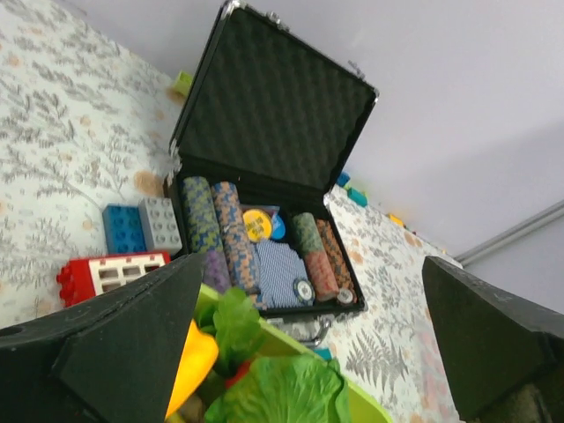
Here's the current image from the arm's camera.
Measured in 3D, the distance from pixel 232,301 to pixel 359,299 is 28.4 centimetres.
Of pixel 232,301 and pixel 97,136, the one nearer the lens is pixel 232,301.
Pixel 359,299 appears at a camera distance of 59.1 centimetres.
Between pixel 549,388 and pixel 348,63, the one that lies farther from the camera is pixel 348,63.
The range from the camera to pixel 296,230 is 59.8 centimetres.
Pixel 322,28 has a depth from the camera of 60.1 centimetres.
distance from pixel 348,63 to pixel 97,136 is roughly 40.7 centimetres
